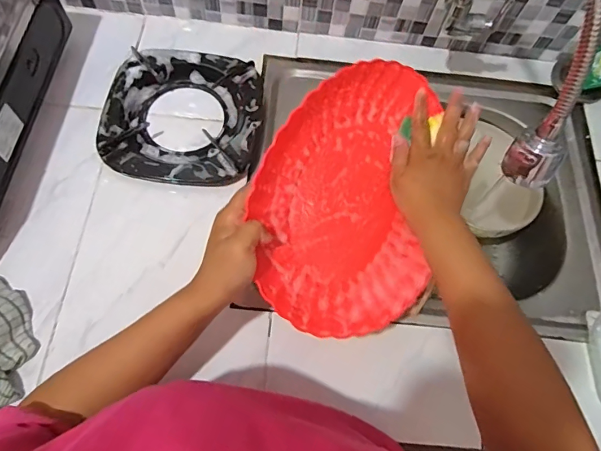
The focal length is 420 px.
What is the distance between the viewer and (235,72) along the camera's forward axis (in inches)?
23.85

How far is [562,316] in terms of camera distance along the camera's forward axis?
21.44 inches

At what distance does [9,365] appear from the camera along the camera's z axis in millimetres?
453

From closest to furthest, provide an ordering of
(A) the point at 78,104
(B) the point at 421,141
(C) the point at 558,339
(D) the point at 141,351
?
(D) the point at 141,351 → (B) the point at 421,141 → (C) the point at 558,339 → (A) the point at 78,104

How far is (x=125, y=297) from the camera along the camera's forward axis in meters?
0.50

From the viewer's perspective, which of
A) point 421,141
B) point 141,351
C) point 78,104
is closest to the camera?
point 141,351

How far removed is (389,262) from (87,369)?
0.32m

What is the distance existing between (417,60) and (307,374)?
0.52 m

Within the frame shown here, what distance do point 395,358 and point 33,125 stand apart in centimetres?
55.6

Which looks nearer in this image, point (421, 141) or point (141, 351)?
point (141, 351)

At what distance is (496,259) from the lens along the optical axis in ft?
2.27

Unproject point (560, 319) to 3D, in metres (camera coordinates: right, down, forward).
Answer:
(0.331, 0.120, 0.541)

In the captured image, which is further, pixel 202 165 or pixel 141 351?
pixel 202 165

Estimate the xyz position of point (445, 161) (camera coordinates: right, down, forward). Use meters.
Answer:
(0.156, -0.068, 0.453)

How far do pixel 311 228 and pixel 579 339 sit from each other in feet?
1.18

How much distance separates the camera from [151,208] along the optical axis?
54.7cm

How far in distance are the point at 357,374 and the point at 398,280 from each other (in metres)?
0.12

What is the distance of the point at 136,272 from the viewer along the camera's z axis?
0.51 metres

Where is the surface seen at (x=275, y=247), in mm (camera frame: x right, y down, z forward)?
(-25, 23, 427)

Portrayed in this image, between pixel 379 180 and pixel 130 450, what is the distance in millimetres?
351

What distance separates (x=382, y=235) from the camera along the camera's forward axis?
479 millimetres

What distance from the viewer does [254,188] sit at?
39.2 cm

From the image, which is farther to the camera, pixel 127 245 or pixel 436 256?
pixel 127 245
